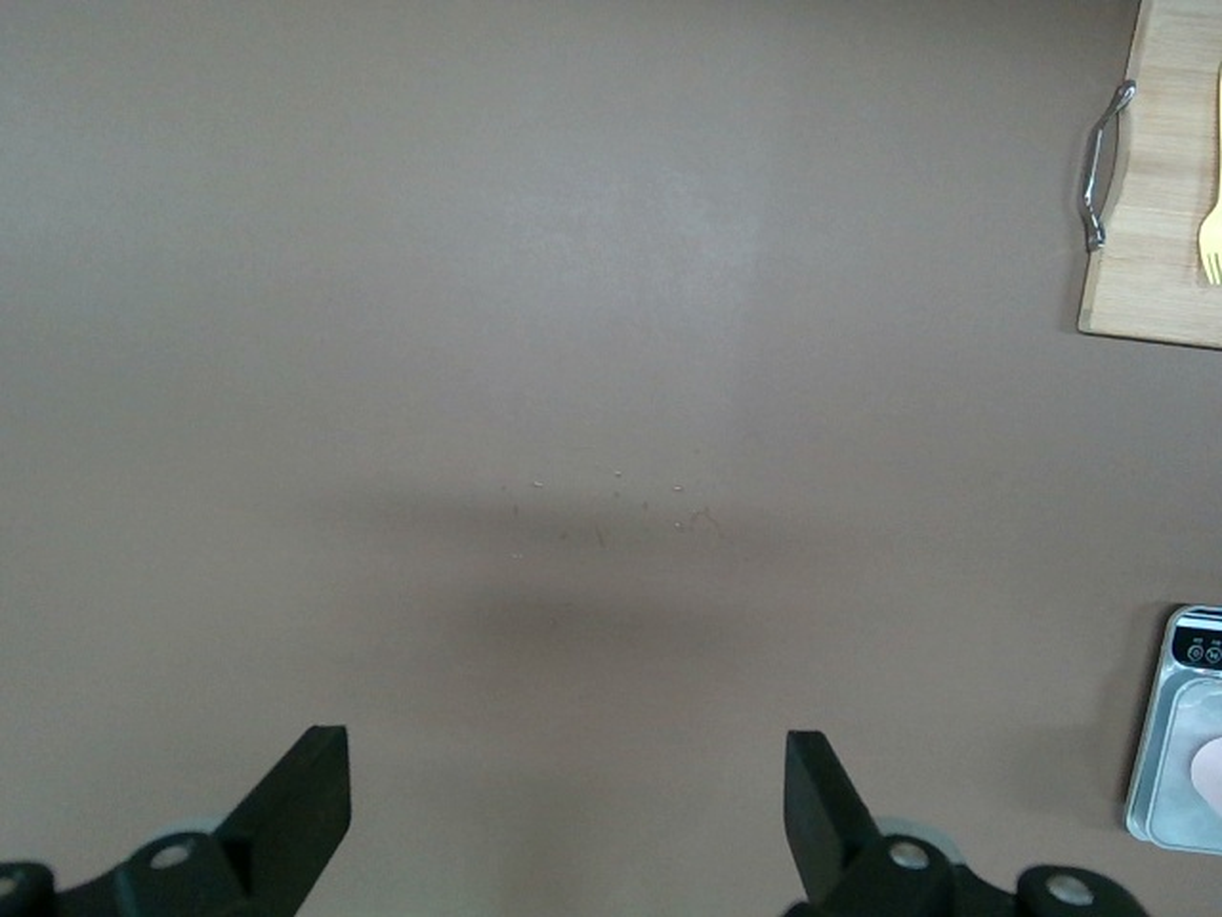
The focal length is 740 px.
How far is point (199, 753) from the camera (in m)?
0.62
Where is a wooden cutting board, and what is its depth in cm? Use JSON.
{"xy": [1148, 291], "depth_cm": 55.3}
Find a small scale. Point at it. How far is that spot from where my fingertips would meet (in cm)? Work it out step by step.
Where the fingertips would meet: pixel (570, 746), depth ~ 16.4 cm
Small scale: pixel (1173, 812), depth ~ 58.5 cm
Ahead = object depth - fingertip depth = 58.5 - 16.4 = 42.1 cm
Right of the fingertips ~ 45.3 cm
Down from the fingertips ~ 21.3 cm
Distance = sqrt(ahead**2 + right**2 + down**2) = sqrt(42.1**2 + 45.3**2 + 21.3**2) = 65.4 cm
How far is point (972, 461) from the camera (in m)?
0.58
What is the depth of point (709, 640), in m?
0.60
